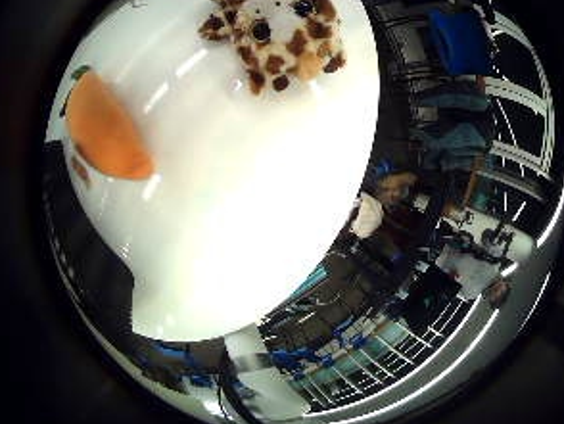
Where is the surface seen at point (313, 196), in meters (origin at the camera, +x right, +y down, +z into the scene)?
(0.043, -0.020, 0.192)

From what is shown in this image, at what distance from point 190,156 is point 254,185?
0.072m

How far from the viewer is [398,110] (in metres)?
1.054

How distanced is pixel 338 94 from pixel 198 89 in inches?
6.43

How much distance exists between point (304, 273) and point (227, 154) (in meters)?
0.234

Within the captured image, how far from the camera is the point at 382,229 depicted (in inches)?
52.91

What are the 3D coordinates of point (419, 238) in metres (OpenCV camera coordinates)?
(0.756, 0.204, 0.599)

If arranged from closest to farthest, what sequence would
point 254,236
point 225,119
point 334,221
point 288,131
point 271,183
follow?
point 225,119, point 288,131, point 271,183, point 254,236, point 334,221

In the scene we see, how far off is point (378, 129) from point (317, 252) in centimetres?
149.3

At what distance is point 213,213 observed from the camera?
0.156 meters

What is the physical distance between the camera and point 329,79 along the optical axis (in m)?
0.120

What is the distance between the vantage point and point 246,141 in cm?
13.2

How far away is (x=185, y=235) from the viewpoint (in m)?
0.155

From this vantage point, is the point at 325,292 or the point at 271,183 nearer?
the point at 271,183

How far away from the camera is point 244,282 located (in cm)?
22.1

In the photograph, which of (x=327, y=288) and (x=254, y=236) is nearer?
(x=254, y=236)

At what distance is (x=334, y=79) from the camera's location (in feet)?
0.397

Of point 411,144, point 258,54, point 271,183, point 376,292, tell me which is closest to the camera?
point 258,54

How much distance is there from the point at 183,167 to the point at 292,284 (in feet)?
0.838

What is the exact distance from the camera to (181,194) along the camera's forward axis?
0.134 meters

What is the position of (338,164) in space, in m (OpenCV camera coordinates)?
(0.078, -0.065, 0.182)

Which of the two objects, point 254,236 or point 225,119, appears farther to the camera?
point 254,236

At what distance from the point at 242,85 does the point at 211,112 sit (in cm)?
4.0
